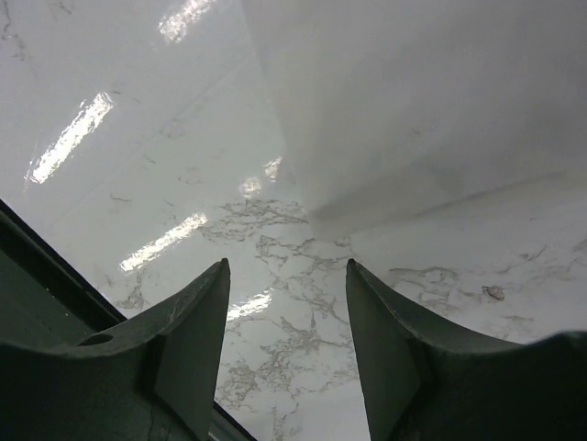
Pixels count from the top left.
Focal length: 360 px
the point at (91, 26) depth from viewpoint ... 6.2 inches.
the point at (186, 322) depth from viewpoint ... 3.5 inches.
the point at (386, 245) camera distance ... 7.1 inches.
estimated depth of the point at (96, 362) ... 1.9 inches.
